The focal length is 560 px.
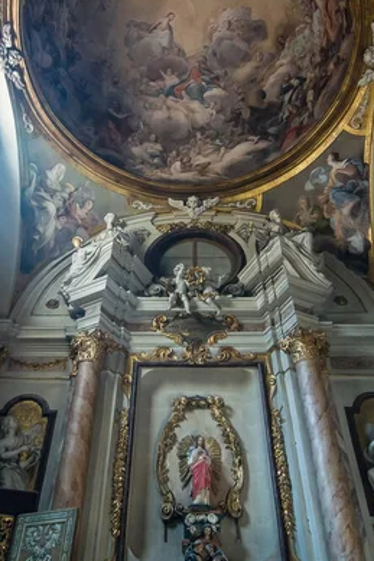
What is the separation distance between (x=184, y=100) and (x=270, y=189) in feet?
10.5

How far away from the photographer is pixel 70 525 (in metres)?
6.59

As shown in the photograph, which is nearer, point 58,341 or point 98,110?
point 58,341

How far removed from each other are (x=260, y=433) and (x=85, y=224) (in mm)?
6397

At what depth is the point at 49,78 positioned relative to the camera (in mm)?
12644

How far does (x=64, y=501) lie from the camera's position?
8.34m

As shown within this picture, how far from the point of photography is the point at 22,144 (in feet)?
40.6

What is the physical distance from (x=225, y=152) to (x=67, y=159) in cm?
392

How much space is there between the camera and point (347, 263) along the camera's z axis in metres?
12.7

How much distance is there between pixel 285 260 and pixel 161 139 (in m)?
4.99

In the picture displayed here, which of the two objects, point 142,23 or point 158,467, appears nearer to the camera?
point 158,467

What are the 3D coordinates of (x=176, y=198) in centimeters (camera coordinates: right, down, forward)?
(-25, -206, 1390)

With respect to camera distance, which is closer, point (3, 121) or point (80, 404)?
point (80, 404)

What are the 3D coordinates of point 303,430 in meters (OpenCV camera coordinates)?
(1.95, 2.48, 9.46)

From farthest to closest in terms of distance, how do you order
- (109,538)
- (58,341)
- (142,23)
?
(142,23), (58,341), (109,538)

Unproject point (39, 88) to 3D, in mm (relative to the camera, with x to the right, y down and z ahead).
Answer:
(-3266, -4265, 12289)

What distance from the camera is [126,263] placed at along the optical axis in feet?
38.6

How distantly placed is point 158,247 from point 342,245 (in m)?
4.26

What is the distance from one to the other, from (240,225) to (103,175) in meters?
3.50

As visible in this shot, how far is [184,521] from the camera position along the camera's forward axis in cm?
875

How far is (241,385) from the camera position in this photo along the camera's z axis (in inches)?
420

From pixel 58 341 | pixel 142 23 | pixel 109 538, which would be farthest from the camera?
pixel 142 23

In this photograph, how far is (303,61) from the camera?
13.1m
